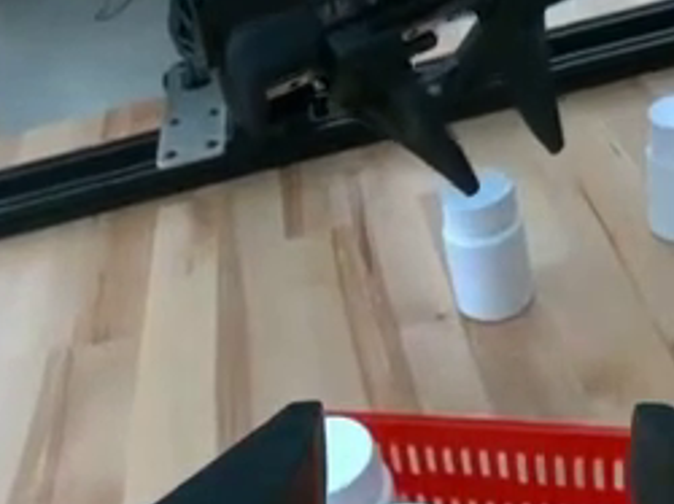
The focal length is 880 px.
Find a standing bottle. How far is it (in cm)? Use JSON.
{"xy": [486, 246], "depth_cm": 48.0}
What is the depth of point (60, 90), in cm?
263.7
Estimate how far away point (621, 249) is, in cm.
54.8
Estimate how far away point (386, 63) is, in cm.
39.0
